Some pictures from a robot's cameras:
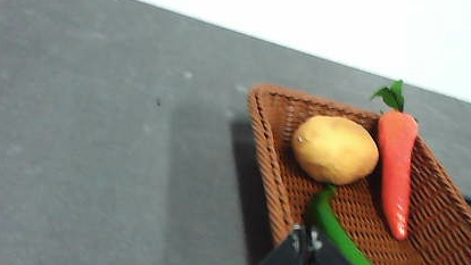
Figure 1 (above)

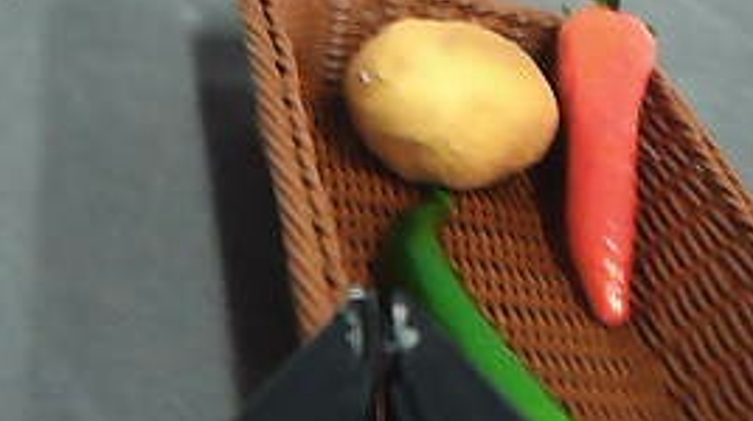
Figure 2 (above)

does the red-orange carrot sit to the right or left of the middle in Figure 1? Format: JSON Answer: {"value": "right"}
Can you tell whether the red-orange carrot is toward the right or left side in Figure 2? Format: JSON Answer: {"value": "right"}
